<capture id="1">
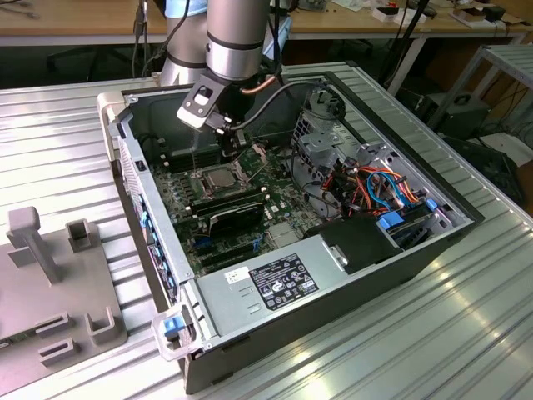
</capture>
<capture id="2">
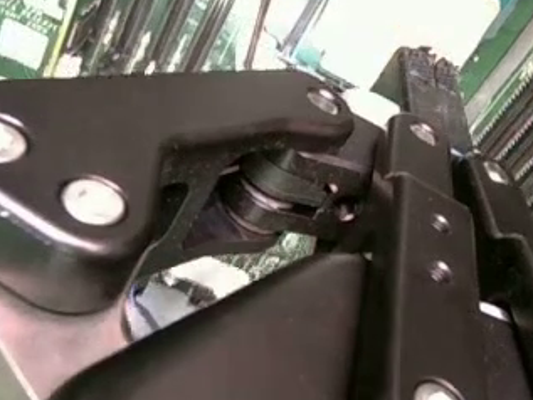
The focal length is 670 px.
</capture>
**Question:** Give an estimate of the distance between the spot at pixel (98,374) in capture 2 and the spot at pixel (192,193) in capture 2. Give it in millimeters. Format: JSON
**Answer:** {"value_mm": 43}

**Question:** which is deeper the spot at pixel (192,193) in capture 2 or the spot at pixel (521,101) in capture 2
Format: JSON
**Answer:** {"value": "spot at pixel (521,101) in capture 2"}

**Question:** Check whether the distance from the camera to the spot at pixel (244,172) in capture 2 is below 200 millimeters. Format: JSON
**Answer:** {"value": true}

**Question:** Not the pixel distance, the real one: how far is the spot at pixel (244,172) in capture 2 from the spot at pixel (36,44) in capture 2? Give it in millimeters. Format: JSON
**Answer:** {"value_mm": 127}

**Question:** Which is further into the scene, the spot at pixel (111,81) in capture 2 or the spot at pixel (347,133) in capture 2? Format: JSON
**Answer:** {"value": "spot at pixel (347,133) in capture 2"}

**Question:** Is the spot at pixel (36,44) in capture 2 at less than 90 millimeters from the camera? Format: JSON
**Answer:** {"value": false}

